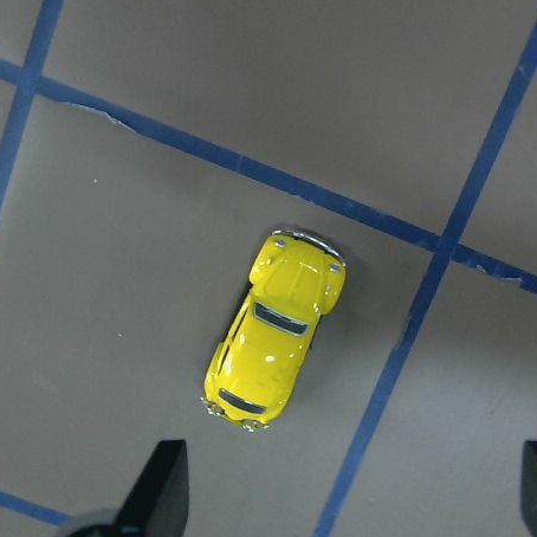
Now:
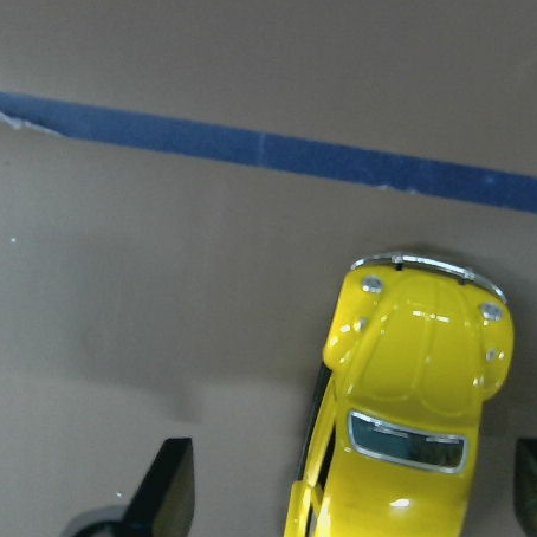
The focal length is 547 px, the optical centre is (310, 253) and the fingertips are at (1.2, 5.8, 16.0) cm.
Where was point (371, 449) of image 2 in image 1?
[263, 318]
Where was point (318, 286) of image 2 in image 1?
[254, 239]
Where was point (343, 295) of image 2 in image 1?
[265, 246]
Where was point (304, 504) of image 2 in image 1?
[223, 350]
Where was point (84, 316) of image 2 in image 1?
[124, 231]
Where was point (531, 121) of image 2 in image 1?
[376, 179]
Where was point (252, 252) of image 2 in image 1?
[223, 215]
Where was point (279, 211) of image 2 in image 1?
[242, 197]
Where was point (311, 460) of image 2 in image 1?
[232, 327]
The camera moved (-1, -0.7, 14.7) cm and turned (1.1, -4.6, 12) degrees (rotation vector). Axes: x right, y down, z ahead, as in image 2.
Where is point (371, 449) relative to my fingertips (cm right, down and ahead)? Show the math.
Match in image 1: (263, 318)
Lens distortion: small
Without the rotation = (263, 318) rotated by (-1.1, 4.6, -12) degrees = (322, 332)
Parallax in y = 332 - 449 = -117 px
Pixels from centre = 332 - 253 = 79 px
Depth = (focal length × move down - pixels from centre × move ahead) / parallax = (547 × (-0.7) - 79 × 14.7) / (-117) = (-382.9 - 1161.3) / (-117) = -1544.2 / (-117) = 13.2 cm
Right of the camera = (x - centre x) × depth / focal length = (371 - 310) × 13.2 / 547 = 1.5 cm
Down from the camera = (y - centre y) × depth / focal length = (449 - 253) × 13.2 / 547 = 4.7 cm
Offset = (right, down, depth) - fingertips = (1.5, 4.7, 13.2) - (1.2, 5.8, 16.0) = (0.3, -1.1, -2.8) cm
Between the fingers? maybe
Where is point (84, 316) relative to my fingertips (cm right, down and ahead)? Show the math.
Match in image 1: (124, 231)
Lens distortion: small
Without the rotation = (124, 231) rotated by (-1.1, 4.6, -12) degrees = (172, 276)
Parallax in x = 172 - 84 = 88 px
Pixels from centre = 172 - 310 = -138 px
Depth = (focal length × move right - pixels from centre × move ahead) / parallax = (547 × (-1) - (-138) × 14.7) / 88 = (-547 - (-2028.6)) / 88 = 1481.6 / 88 = 16.8 cm
Right of the camera = (x - centre x) × depth / focal length = (84 - 310) × 16.8 / 547 = -6.9 cm
Down from the camera = (y - centre y) × depth / focal length = (316 - 253) × 16.8 / 547 = 1.9 cm
Offset = (right, down, depth) - fingertips = (-6.9, 1.9, 16.8) - (1.2, 5.8, 16.0) = (-8.1, -3.9, 0.8) cm
Between the fingers? no
